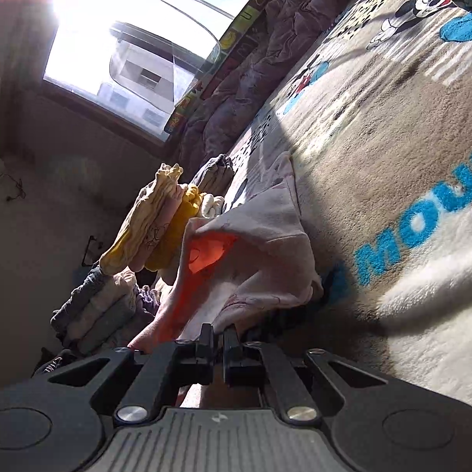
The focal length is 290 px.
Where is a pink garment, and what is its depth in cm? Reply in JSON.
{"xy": [157, 228], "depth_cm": 60.1}
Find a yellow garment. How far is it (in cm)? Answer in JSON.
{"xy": [150, 198], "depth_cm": 59.3}
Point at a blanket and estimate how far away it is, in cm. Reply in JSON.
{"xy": [402, 118], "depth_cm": 18.2}
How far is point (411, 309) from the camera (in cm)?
11.2
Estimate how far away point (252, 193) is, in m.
0.481
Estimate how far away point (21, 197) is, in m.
2.010
